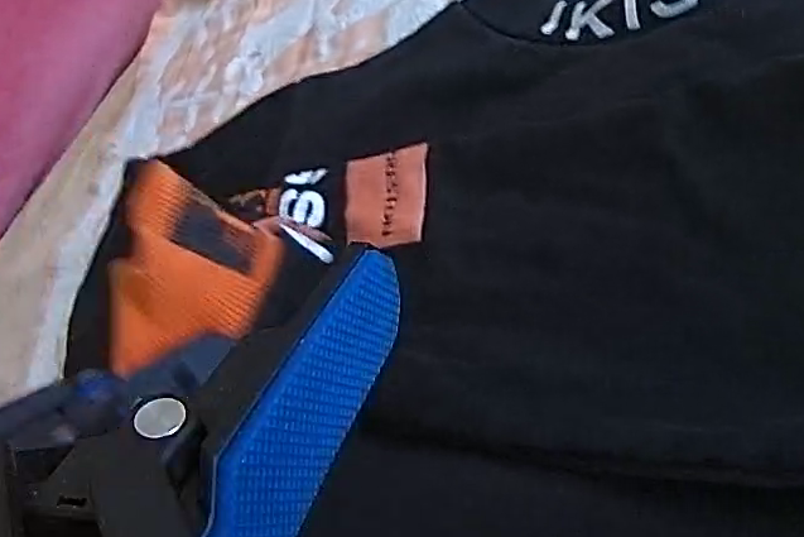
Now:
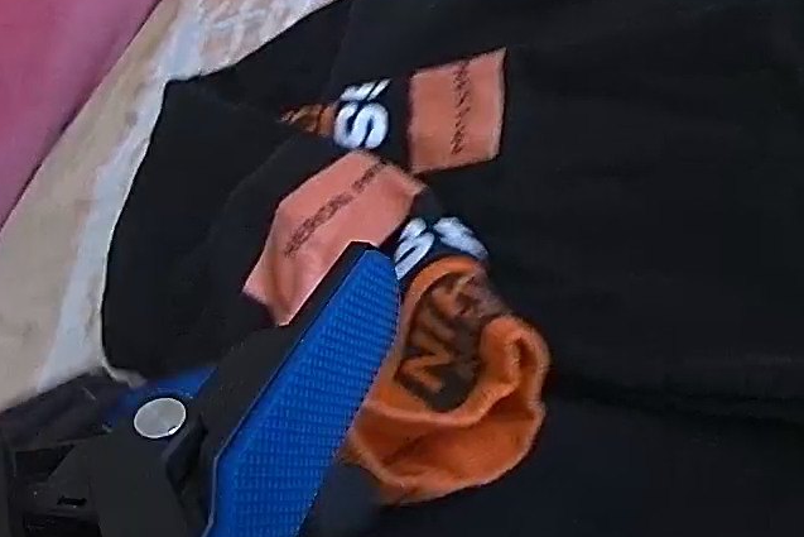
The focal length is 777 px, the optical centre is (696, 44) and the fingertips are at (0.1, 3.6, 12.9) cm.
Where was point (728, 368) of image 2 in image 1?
[625, 434]
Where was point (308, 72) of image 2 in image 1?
[256, 156]
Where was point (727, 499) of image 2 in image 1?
out of view
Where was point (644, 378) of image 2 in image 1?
[559, 442]
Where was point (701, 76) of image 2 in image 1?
[600, 168]
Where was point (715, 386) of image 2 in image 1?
[614, 449]
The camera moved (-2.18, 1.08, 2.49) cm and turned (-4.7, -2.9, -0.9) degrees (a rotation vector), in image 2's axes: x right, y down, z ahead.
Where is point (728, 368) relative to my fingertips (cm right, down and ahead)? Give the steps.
In image 1: (625, 434)
Lens distortion: too large to triangulate
Depth ≈ 18.0 cm
Right of the camera ≈ 0.8 cm
Down from the camera ≈ 8.0 cm
Offset = (right, down, depth) - fingertips = (0.8, 8.0, 18.0) - (0.1, 3.6, 12.9) = (0.7, 4.4, 5.1) cm
Would the fingertips close on that exact spot? no
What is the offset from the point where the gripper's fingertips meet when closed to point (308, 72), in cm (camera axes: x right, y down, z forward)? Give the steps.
In image 1: (256, 156)
Lens distortion: too large to triangulate
Depth ≈ 32.7 cm
Right of the camera ≈ -17.9 cm
Down from the camera ≈ 1.3 cm
Offset = (right, down, depth) - fingertips = (-17.9, 1.3, 32.7) - (0.1, 3.6, 12.9) = (-18.0, -2.3, 19.8) cm
Would the fingertips close on that exact spot? no
